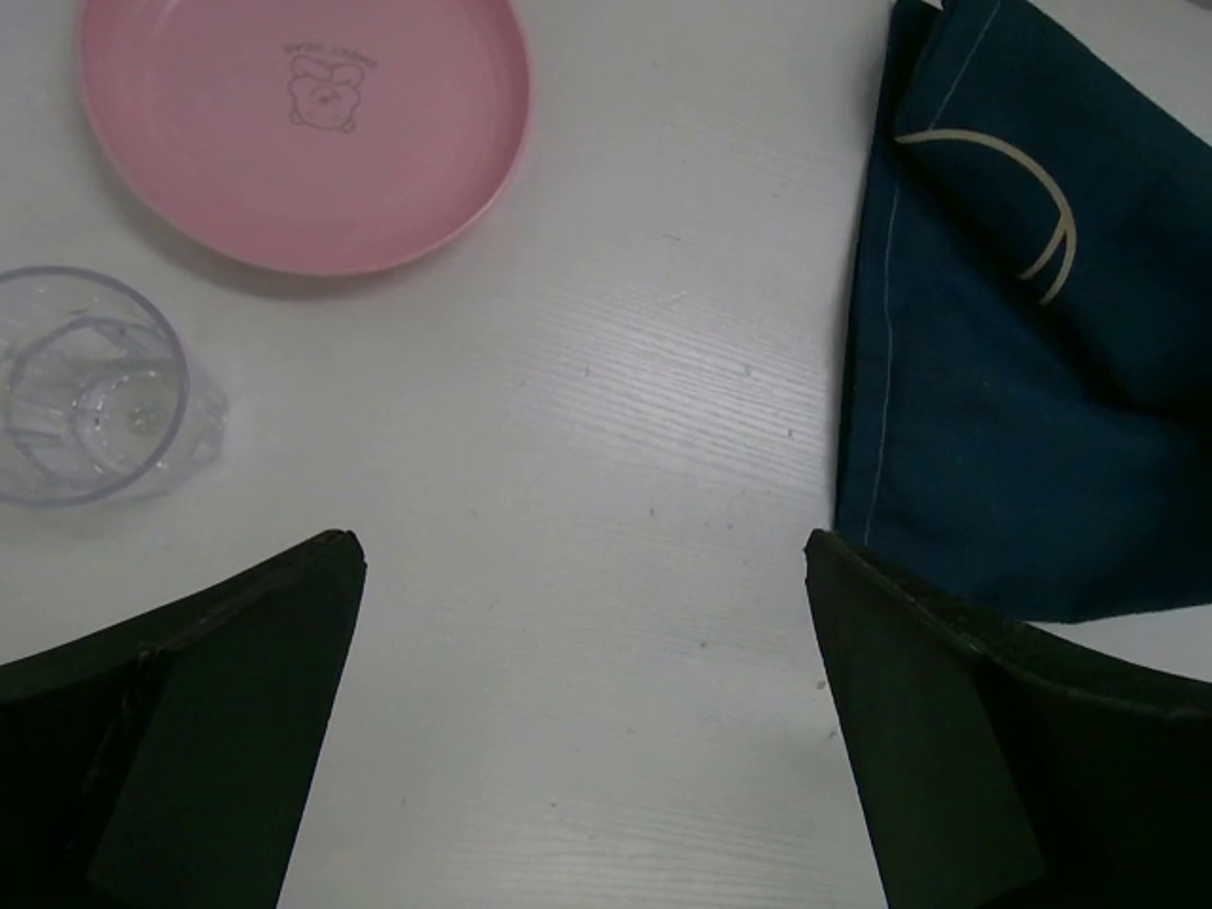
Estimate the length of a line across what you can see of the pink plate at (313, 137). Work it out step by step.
Actual size ≈ 19.1 cm
Edge pixels: (99, 137), (523, 137)
Apparent size = 523 - 99 = 424 px
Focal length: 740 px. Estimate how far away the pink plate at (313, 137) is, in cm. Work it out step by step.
Distance = focal length * actual size / apparent size = 740 * 19.1 / 424 = 33.3 cm
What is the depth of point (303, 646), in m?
0.121
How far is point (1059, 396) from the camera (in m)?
0.443
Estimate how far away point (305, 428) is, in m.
0.350
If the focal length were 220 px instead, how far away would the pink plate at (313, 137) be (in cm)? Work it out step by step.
Distance = focal length * actual size / apparent size = 220 * 19.1 / 424 = 9.9 cm
